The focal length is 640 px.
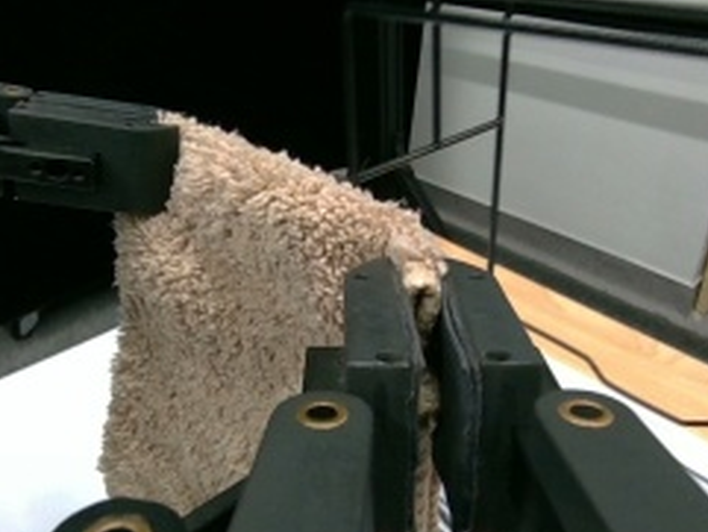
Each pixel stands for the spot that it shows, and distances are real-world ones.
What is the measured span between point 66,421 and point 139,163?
32.9 centimetres

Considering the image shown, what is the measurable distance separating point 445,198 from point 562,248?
376mm

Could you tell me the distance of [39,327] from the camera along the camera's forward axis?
159.4cm

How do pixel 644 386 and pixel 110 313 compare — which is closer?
pixel 644 386

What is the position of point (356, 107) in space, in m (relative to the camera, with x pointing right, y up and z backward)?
(0.007, 0.384, -1.550)

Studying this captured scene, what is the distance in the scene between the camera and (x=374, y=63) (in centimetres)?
145.6

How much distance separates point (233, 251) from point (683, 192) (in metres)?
1.419

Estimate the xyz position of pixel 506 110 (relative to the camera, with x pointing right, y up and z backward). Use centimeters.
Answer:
(38.4, 39.2, -160.7)

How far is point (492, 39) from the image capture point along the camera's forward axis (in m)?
1.557

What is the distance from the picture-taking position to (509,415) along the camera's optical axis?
77 millimetres

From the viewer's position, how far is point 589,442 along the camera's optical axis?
0.064 metres

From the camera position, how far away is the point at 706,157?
1.295 meters

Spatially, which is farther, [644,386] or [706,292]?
[706,292]

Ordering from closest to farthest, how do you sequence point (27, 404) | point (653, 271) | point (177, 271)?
point (177, 271) → point (27, 404) → point (653, 271)

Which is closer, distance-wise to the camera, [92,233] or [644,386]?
[644,386]

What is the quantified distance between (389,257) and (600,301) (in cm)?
153.0

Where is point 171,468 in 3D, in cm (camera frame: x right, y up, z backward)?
(-5.2, -5.8, -18.3)

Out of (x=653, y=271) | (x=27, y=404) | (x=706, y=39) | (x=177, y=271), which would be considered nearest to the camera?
(x=177, y=271)

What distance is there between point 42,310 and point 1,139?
5.239ft

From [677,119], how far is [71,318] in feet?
4.870

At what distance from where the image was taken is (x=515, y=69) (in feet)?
5.066

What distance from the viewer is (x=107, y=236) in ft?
5.243

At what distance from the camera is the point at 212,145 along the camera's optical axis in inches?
6.50
